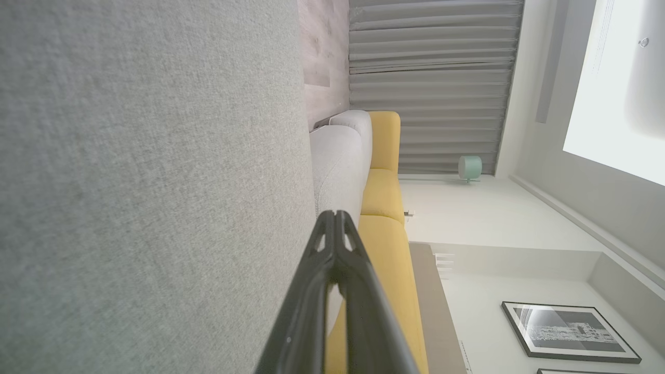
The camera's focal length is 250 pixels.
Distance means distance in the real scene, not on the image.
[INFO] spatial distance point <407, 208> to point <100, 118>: 272.0cm
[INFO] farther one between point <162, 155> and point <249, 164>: point <249, 164>
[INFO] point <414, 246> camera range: 199.9cm
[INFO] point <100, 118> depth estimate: 9.6cm
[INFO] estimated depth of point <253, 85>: 20.2cm
